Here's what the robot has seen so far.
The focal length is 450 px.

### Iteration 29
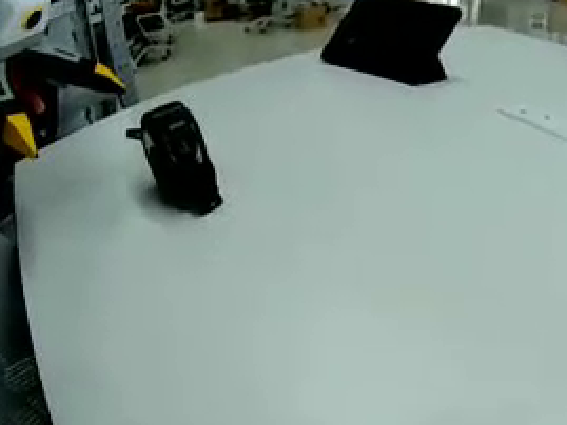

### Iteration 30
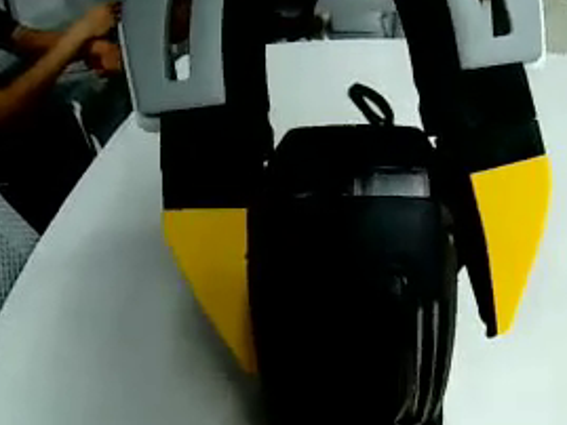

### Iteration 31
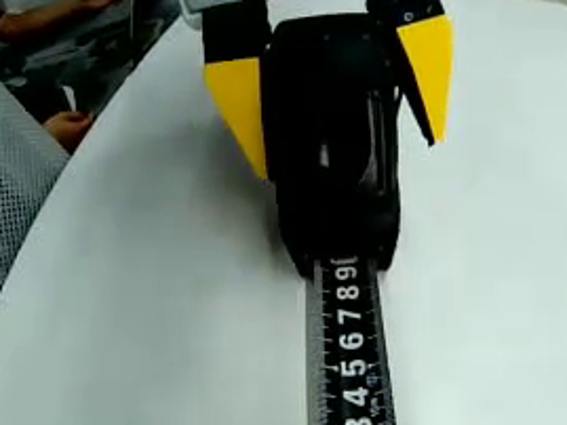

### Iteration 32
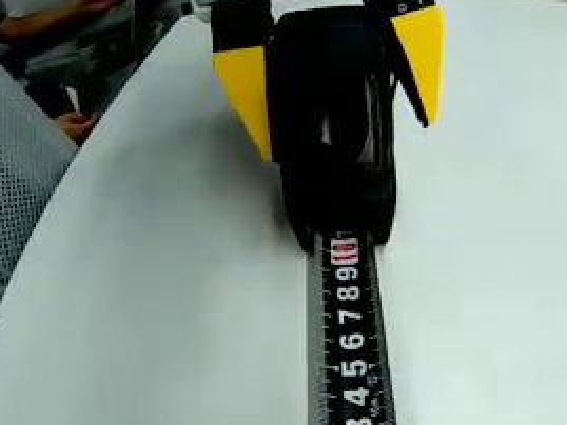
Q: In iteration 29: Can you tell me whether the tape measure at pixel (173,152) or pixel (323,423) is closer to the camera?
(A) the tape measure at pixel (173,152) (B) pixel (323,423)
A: B
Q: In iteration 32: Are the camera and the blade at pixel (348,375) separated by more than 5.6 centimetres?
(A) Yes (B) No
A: A
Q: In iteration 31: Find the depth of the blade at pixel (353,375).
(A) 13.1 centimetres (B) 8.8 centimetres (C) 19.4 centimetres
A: A
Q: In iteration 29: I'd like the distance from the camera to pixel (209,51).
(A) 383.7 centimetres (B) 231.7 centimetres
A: A
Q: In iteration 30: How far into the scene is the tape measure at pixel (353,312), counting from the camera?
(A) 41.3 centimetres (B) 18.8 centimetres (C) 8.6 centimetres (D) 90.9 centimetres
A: C
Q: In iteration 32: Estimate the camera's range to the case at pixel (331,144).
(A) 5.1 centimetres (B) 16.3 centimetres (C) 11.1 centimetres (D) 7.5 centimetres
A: B
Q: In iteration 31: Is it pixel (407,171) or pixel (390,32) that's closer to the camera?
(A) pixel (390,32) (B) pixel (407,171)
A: A
